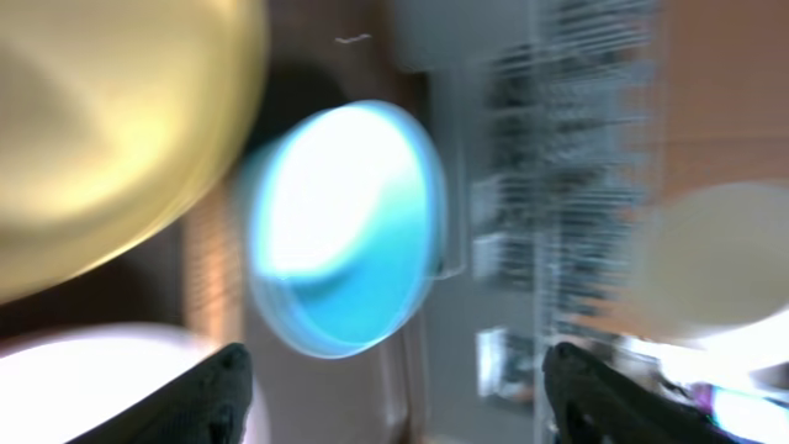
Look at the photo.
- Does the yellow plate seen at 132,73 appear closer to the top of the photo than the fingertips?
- Yes.
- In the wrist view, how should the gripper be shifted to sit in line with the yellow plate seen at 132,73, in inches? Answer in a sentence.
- You point straight at the yellow plate seen at 132,73 after moving 3.9 inches left and 2.2 inches up.
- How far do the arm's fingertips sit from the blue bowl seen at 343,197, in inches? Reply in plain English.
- Straight-line range from the fingertips to the blue bowl seen at 343,197: 6.1 inches.
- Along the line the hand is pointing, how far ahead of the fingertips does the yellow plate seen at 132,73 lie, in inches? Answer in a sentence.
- The fingertips would draw even with the yellow plate seen at 132,73 after a forward move of 3.5 inches.
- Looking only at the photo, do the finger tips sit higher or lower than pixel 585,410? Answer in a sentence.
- In the photo, the finger tips appear higher than pixel 585,410.
